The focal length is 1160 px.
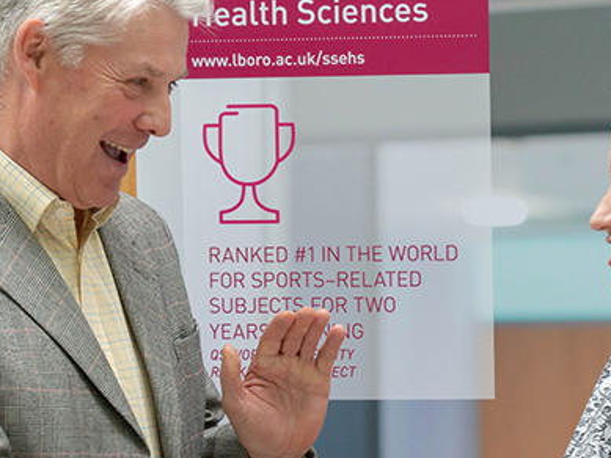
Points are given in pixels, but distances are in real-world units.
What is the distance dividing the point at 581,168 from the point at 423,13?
49 cm

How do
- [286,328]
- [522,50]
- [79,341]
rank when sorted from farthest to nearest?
[522,50]
[286,328]
[79,341]

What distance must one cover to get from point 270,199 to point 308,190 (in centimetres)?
9

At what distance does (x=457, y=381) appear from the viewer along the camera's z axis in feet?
8.41

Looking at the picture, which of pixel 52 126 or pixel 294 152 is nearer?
pixel 52 126

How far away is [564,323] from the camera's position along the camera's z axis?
2.52 m

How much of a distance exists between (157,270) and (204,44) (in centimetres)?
91

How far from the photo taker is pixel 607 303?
2516 millimetres

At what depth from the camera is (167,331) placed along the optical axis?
1836 millimetres

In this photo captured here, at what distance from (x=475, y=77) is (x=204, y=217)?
0.69 m

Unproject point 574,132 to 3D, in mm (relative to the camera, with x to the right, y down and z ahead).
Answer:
(595, -215, 2536)

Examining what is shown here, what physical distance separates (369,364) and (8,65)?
46.2 inches

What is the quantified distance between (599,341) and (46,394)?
54.0 inches

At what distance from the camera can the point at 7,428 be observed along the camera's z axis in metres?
1.57

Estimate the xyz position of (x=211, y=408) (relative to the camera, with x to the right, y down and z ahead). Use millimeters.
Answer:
(-168, 323, 2089)

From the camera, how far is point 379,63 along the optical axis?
2.60 metres

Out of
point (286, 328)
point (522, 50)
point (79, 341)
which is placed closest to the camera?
point (79, 341)

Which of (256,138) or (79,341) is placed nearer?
(79,341)

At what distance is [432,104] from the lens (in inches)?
102

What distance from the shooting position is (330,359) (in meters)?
2.01

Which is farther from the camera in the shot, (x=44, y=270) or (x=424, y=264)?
(x=424, y=264)

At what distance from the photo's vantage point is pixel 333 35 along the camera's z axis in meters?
2.62

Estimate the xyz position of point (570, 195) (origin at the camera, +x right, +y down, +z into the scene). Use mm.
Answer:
(589, -76, 2534)
